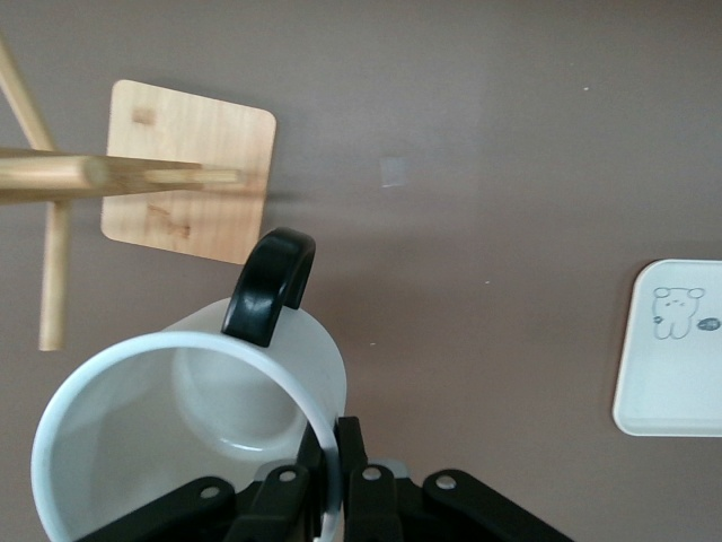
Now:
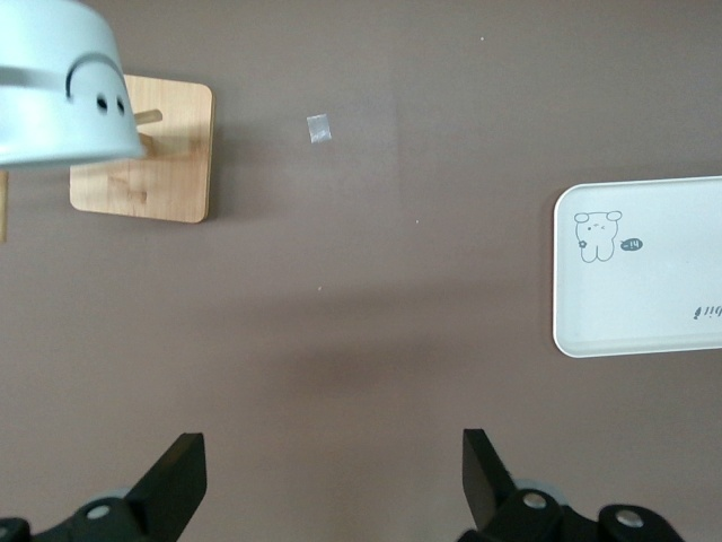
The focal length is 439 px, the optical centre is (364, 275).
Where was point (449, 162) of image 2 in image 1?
[531, 221]
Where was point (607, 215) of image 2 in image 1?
[689, 291]
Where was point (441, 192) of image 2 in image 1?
[517, 253]
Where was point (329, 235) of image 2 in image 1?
[390, 289]
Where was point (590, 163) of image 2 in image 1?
[681, 235]
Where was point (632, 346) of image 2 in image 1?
[692, 426]
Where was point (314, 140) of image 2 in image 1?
[385, 184]
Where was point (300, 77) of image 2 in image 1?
[378, 112]
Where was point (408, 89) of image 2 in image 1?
[497, 138]
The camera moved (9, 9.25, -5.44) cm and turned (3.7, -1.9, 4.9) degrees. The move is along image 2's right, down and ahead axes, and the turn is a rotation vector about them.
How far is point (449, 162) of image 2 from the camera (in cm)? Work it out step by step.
Same point in image 1: (531, 221)
Lens distortion: small
Without the rotation = (531, 221) rotated by (-3.7, 1.9, -4.9) degrees = (543, 234)
Parallax in x = 543 - 449 = 94 px
Pixels from centre = 543 - 364 = 179 px
Depth = (focal length * move right - pixels from centre * move ahead) / parallax = (439 * 9 - 179 * (-5.44)) / 94 = (3951 - (-973.76)) / 94 = 4924.76 / 94 = 52.4 cm
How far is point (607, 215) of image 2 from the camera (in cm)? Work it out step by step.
Same point in image 1: (689, 291)
Lens distortion: small
Without the rotation = (689, 291) rotated by (-3.7, 1.9, -4.9) degrees = (714, 291)
Parallax in x = 714 - 607 = 107 px
Pixels from centre = 714 - 364 = 350 px
Depth = (focal length * move right - pixels from centre * move ahead) / parallax = (439 * 9 - 350 * (-5.44)) / 107 = (3951 - (-1904)) / 107 = 5855 / 107 = 54.7 cm
